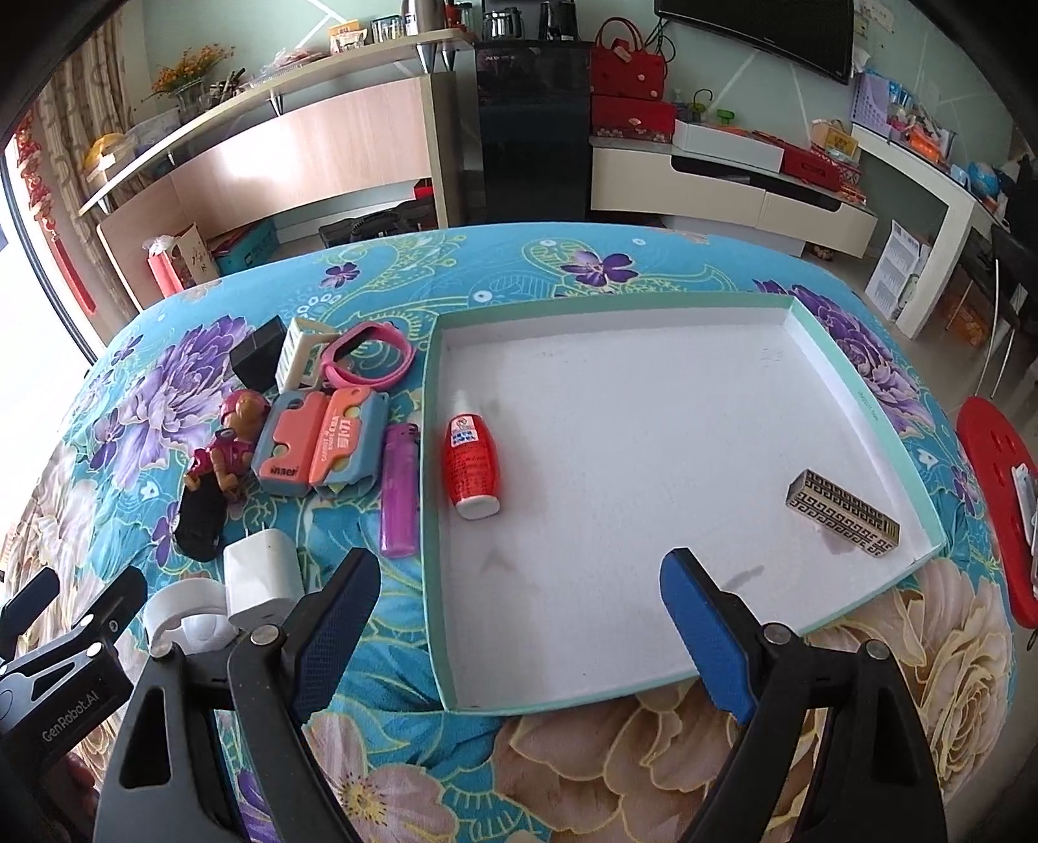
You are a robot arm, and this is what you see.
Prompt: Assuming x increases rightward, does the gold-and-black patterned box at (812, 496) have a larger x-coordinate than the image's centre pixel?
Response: yes

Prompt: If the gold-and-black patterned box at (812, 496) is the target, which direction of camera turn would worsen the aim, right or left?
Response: left

